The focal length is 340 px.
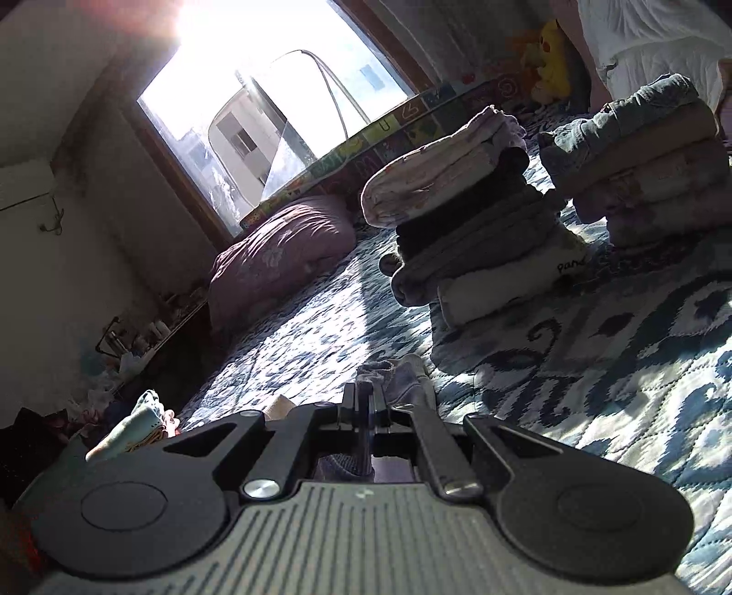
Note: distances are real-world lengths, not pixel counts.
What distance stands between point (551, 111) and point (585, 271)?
1398 mm

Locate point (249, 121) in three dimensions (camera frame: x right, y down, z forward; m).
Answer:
(-0.620, -1.045, 1.619)

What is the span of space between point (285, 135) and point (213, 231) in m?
0.720

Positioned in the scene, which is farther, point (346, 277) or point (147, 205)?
point (147, 205)

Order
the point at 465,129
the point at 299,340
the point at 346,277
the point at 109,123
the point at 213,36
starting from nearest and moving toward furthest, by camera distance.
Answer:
the point at 465,129 < the point at 299,340 < the point at 346,277 < the point at 213,36 < the point at 109,123

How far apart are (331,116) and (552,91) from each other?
111.1 cm

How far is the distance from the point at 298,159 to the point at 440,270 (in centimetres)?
150.4

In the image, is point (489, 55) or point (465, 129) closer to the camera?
point (465, 129)

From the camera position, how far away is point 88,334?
4.927 feet

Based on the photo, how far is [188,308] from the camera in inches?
70.20

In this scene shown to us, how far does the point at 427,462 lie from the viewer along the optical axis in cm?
6.6

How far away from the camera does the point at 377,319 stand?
23.38 inches

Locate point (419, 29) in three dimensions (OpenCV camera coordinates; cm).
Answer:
(28.3, -134.8, 121.7)

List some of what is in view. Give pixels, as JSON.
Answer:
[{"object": "patterned window ledge", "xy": [366, 142]}]

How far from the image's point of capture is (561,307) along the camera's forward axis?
320 millimetres

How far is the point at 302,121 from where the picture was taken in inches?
62.59

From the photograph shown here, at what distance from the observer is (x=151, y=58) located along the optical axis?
139.7 cm

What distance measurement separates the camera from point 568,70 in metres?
0.992
